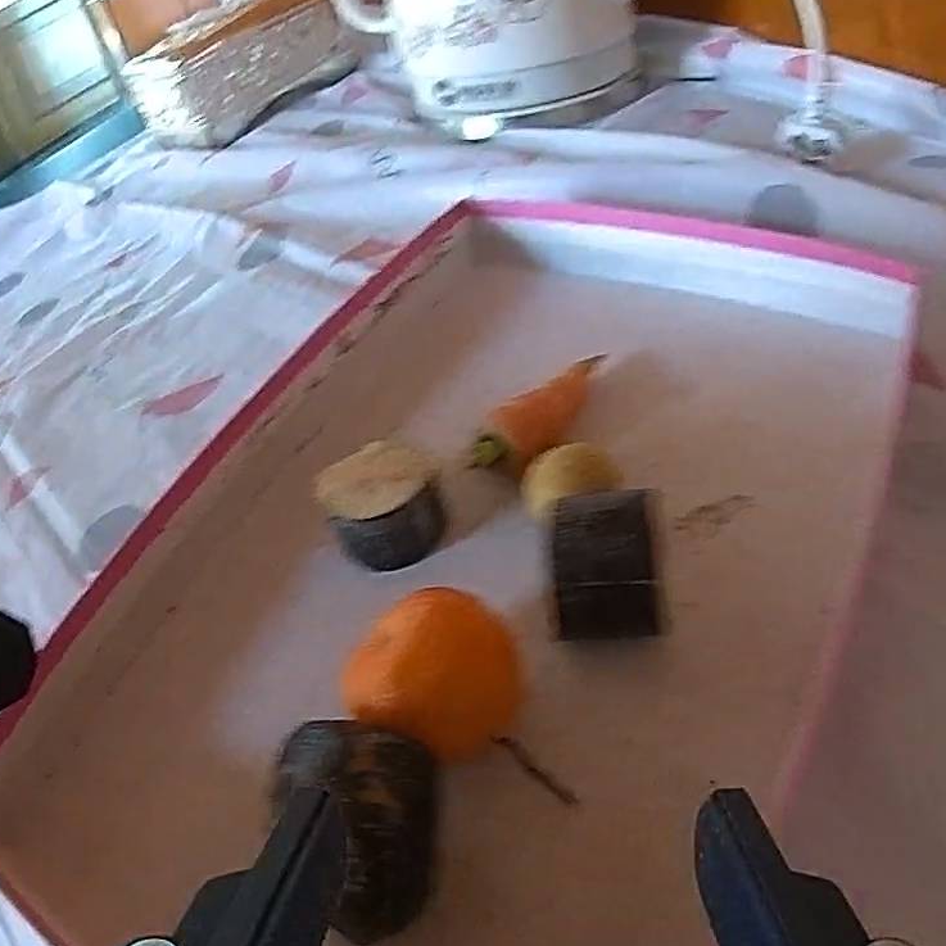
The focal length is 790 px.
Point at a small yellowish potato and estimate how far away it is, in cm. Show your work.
Pixel: (569, 475)
Endpoints: (522, 499), (607, 457)
Apparent span = sqrt((607 - 522)^2 + (499 - 457)^2) = 95 px
Real span ≈ 2.6 cm
Distance = focal length * real span / apparent span = 790 * 2.6 / 95 = 21.6 cm
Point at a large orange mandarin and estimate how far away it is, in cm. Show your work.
Pixel: (430, 677)
Endpoints: (368, 633), (520, 711)
Apparent span = sqrt((520 - 368)^2 + (711 - 633)^2) = 171 px
Real span ≈ 3.8 cm
Distance = focal length * real span / apparent span = 790 * 3.8 / 171 = 17.6 cm
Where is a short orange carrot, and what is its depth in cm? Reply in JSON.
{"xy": [543, 407], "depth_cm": 23.0}
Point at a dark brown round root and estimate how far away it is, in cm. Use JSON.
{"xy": [372, 828], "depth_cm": 14.0}
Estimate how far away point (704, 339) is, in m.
0.262
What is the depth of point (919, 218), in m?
0.262
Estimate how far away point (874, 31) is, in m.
0.342
